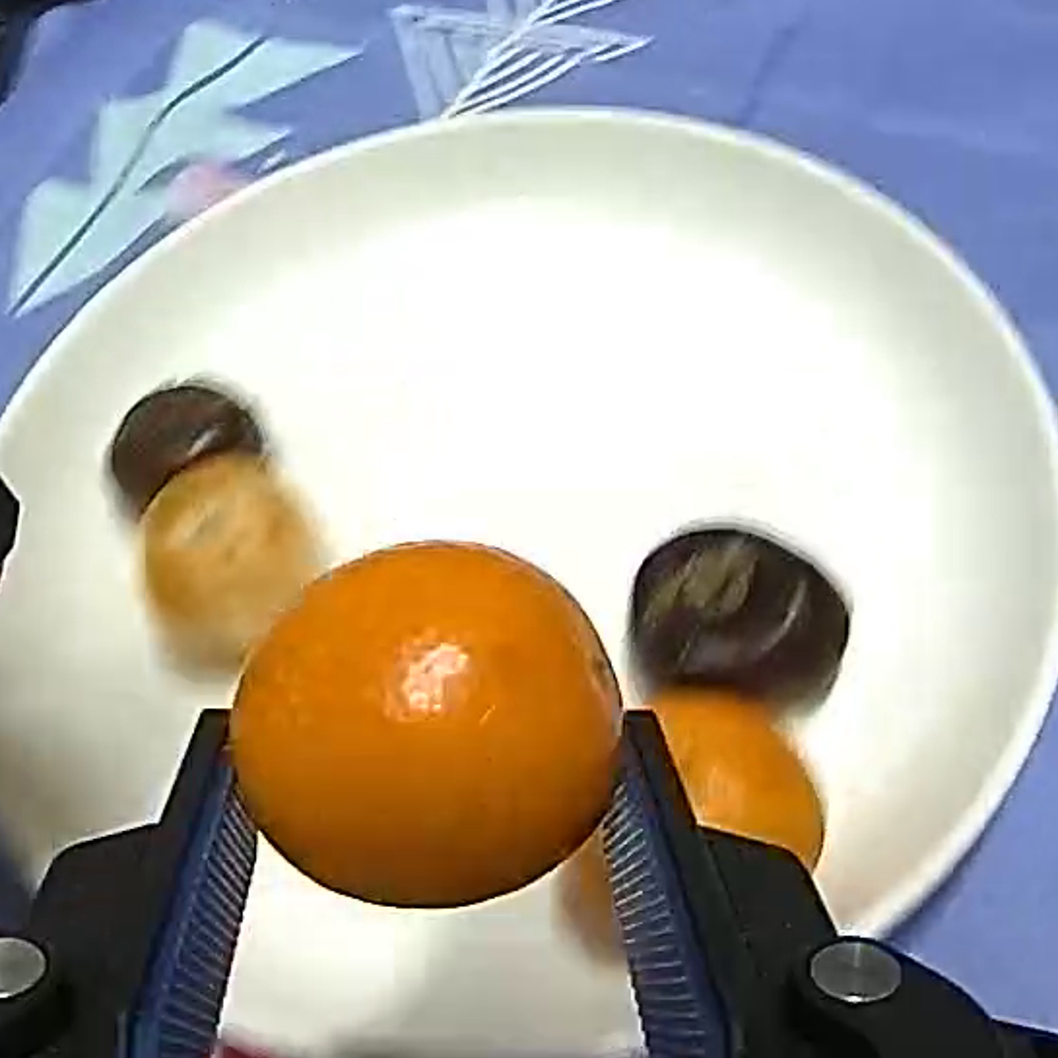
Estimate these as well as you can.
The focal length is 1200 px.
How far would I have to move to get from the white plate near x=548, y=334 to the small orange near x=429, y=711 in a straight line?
22.4 cm

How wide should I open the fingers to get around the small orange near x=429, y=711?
3.6 cm

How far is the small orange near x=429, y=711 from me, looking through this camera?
10.2 cm

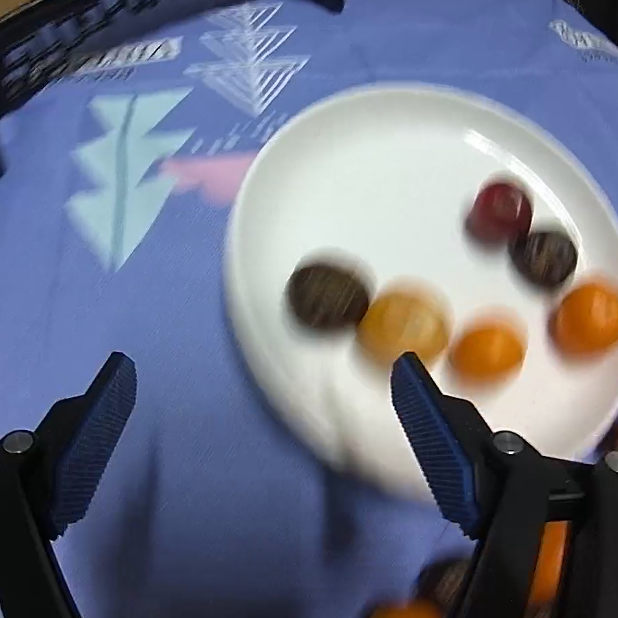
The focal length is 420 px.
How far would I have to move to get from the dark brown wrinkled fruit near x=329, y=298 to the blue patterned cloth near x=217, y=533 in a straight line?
12.7 cm

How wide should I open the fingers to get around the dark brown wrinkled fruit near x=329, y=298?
3.9 cm

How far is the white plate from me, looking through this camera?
25.8 cm

